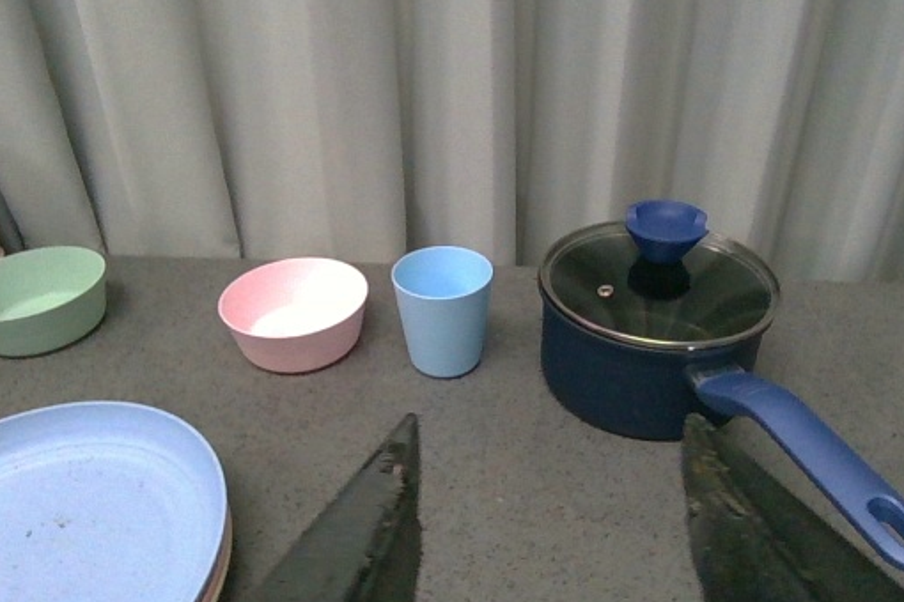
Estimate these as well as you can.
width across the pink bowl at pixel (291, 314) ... 11cm
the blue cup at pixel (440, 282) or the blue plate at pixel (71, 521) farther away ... The blue cup
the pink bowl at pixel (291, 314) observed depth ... 62cm
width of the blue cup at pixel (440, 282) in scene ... 6cm
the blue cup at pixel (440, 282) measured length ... 10cm
